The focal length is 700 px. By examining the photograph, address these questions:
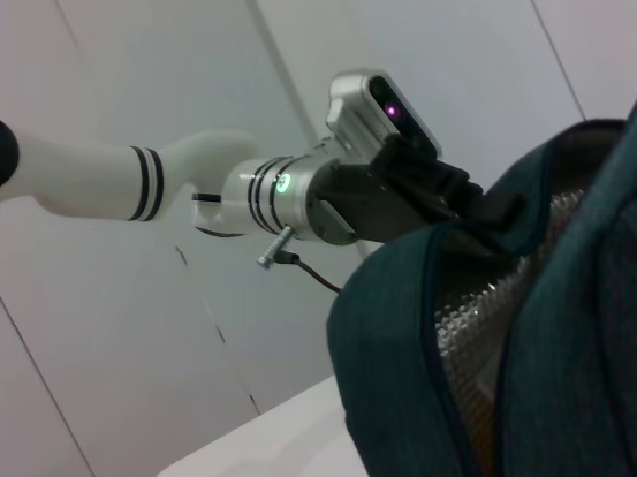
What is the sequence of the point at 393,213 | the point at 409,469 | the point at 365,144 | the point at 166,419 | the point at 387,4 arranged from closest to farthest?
the point at 409,469, the point at 393,213, the point at 365,144, the point at 387,4, the point at 166,419

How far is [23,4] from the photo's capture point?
148.0 centimetres

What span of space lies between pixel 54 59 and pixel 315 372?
0.883m

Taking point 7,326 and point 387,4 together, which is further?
point 7,326

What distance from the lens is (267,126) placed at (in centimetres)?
155.7

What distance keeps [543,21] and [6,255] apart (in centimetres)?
118.1

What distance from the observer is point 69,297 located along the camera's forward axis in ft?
4.896

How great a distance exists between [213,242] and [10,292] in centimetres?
43.3

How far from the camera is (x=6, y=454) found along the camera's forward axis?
1.471 m

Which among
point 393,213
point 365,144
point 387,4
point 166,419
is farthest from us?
point 166,419

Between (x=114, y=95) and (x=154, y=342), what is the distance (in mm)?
544

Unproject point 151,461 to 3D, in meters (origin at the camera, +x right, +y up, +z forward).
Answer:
(-0.361, -0.482, 1.516)

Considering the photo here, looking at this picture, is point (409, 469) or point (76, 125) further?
point (76, 125)

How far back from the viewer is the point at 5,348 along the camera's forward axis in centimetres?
147.2

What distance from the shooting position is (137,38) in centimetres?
151.5

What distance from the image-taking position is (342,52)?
4.014 feet

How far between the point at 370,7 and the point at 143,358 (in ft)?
2.915

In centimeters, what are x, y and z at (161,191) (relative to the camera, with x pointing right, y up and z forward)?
(-12.2, 3.6, 54.3)

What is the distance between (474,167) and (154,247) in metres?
0.787

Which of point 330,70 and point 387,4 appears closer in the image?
point 387,4

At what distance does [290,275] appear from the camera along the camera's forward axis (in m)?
1.565

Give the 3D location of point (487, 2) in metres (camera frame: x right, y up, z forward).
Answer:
(0.196, 0.274, 0.816)

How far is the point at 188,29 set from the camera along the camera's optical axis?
1531 mm
